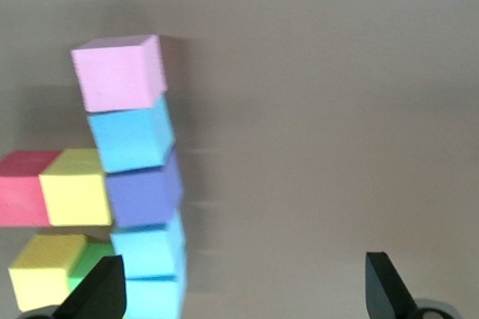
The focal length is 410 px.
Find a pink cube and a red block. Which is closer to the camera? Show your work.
Pink cube: pixel (119, 68), depth ≈ 37.0 cm
Red block: pixel (12, 186), depth ≈ 41.2 cm
Compare the depths: 37.0 < 41.2
Closer: pink cube
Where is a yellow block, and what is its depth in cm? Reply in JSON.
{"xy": [73, 183], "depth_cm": 41.0}
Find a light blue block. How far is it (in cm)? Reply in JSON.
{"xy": [134, 139], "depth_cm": 39.7}
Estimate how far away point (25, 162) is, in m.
0.438
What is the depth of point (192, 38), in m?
0.424
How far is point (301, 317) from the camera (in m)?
0.566
